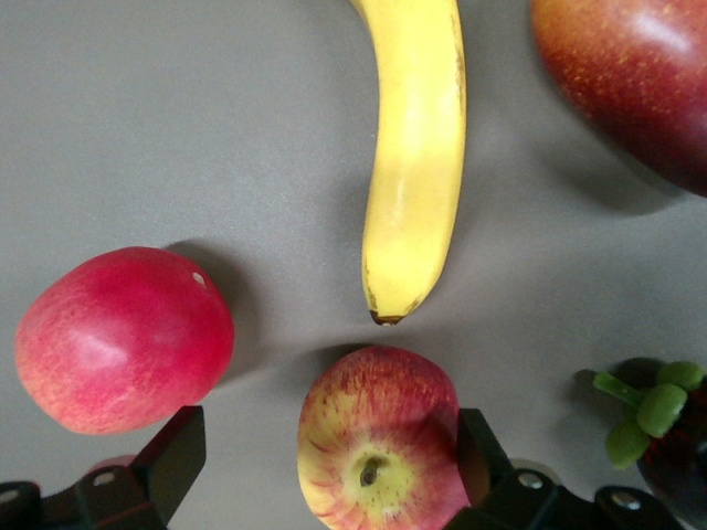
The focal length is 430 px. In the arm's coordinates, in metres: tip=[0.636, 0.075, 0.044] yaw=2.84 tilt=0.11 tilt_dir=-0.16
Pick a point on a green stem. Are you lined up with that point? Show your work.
Green stem: at (608, 383)
Going straight down, the gripper lands at: (330, 431)
Error right in the picture ~ 0.117 m
Error up in the picture ~ 0.006 m
Picture right, in the arm's axes = (cos(yaw), sin(yaw)) = (cos(2.84), sin(2.84)) = (-0.955, 0.297)
Picture up, in the arm's axes = (-sin(yaw), cos(yaw)) = (-0.297, -0.955)
Move = error right * picture right + error up * picture up = 0.117 * (-0.955, 0.297) + 0.006 * (-0.297, -0.955) = (-0.114, 0.029) m
Target = tip + move = (0.636, 0.075) + (-0.114, 0.029) = (0.522, 0.104) m
Distance to move = sqrt((-0.114)**2 + 0.029**2) = 0.118 m
Lined up (within 0.02 m)? 0.118 >= 0.02, so no
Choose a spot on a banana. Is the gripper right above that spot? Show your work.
Banana: at (415, 33)
Going straight down, the gripper lands at: (330, 431)
Error right in the picture ~ 0.034 m
Error up in the picture ~ 0.147 m
Picture right, in the arm's axes = (cos(yaw), sin(yaw)) = (cos(2.84), sin(2.84)) = (-0.955, 0.297)
Picture up, in the arm's axes = (-sin(yaw), cos(yaw)) = (-0.297, -0.955)
Move = error right * picture right + error up * picture up = 0.034 * (-0.955, 0.297) + 0.147 * (-0.297, -0.955) = (-0.076, -0.130) m
Target = tip + move = (0.636, 0.075) + (-0.076, -0.130) = (0.560, -0.055) m
Distance to move = sqrt((-0.076)**2 + (-0.130)**2) = 0.151 m
Lined up (within 0.02 m)? 0.151 >= 0.02, so no
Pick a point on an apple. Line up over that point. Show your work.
Apple: at (124, 342)
Going straight down, the gripper lands at: (330, 431)
Error right in the picture ~ -0.068 m
Error up in the picture ~ 0.040 m
Picture right, in the arm's axes = (cos(yaw), sin(yaw)) = (cos(2.84), sin(2.84)) = (-0.955, 0.297)
Picture up, in the arm's axes = (-sin(yaw), cos(yaw)) = (-0.297, -0.955)
Move = error right * picture right + error up * picture up = -0.068 * (-0.955, 0.297) + 0.040 * (-0.297, -0.955) = (0.053, -0.058) m
Target = tip + move = (0.636, 0.075) + (0.053, -0.058) = (0.689, 0.017) m
Distance to move = sqrt(0.053**2 + (-0.058)**2) = 0.079 m
Already lined up (within 0.02 m)? 0.079 >= 0.02, so no
